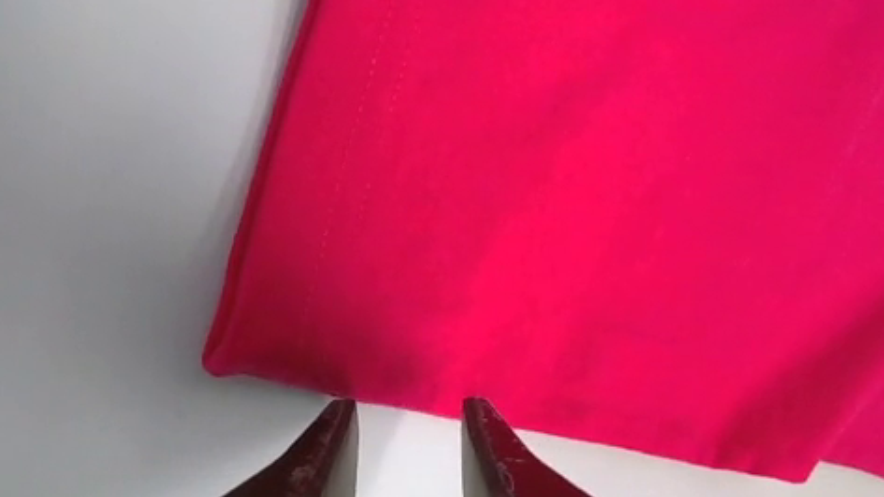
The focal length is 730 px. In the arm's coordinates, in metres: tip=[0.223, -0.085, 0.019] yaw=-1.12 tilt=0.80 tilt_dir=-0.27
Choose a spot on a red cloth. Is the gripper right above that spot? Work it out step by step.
Red cloth: pixel (634, 165)
Spot straight below the gripper: (378, 396)
Error right in the image: about 0.075 m
Error up in the image: about 0.045 m
Image right, in the arm's axes = (cos(yaw), sin(yaw)) = (cos(-1.12), sin(-1.12)) = (0.436, -0.900)
Image up, in the arm's axes = (-sin(yaw), cos(yaw)) = (0.900, 0.436)
Move = error right * image right + error up * image up = 0.075 * (0.436, -0.900) + 0.045 * (0.900, 0.436) = (0.073, -0.048) m
Target = tip + move = (0.223, -0.085) + (0.073, -0.048) = (0.296, -0.133) m
Distance to move = sqrt(0.073^2 + (-0.048)^2) = 0.087 m
Lined up (within 0.02 m)? 0.087 >= 0.02, so no
